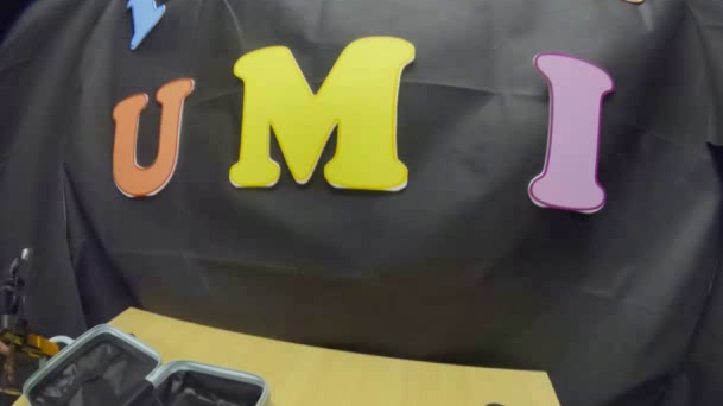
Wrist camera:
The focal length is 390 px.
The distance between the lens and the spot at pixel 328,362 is 67 centimetres.
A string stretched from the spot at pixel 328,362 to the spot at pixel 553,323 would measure 45 centimetres.
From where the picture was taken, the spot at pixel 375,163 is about 69 centimetres away.
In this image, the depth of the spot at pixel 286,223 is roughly 73 centimetres.
